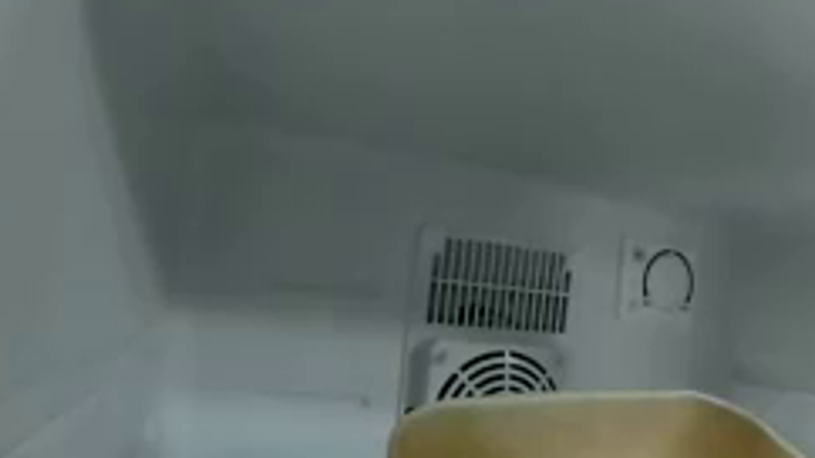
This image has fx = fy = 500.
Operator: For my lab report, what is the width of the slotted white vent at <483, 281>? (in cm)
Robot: 4.7 cm
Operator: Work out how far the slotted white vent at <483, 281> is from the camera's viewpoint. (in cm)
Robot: 27.8 cm
